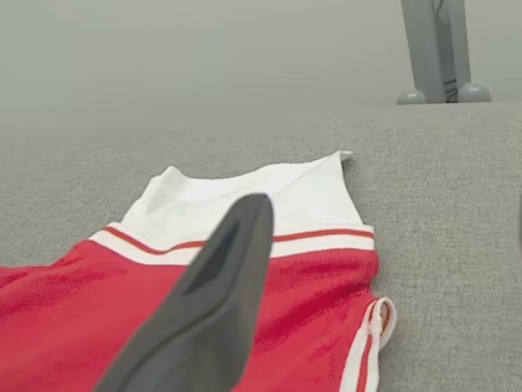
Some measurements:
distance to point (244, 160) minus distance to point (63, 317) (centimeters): 11
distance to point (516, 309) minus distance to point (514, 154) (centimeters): -10
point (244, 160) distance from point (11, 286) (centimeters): 15
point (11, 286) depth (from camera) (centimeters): 33
